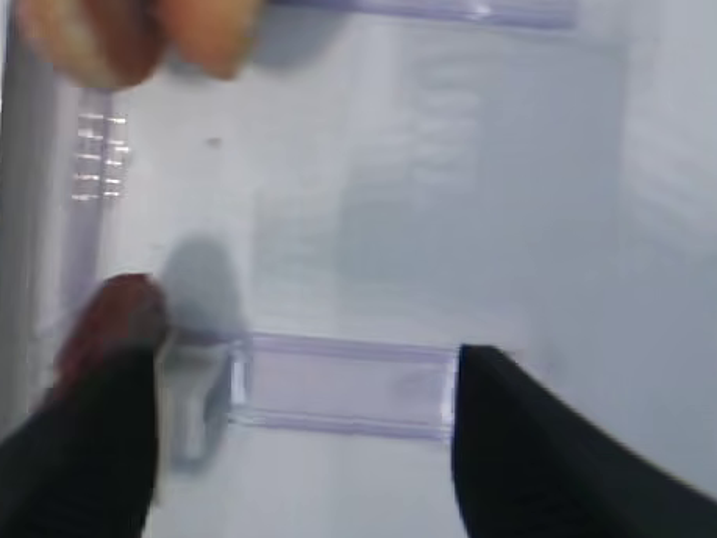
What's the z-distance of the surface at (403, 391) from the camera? ~27.9 centimeters
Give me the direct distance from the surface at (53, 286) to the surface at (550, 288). ~17.5 centimeters
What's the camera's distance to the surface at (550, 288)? ~27.5 centimeters
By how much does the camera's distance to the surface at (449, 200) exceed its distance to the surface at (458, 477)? ~14.5 centimeters
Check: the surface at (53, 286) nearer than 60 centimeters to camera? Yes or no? yes
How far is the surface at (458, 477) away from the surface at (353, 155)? ~15.9 centimeters
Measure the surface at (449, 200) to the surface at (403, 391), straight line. ~7.1 centimeters
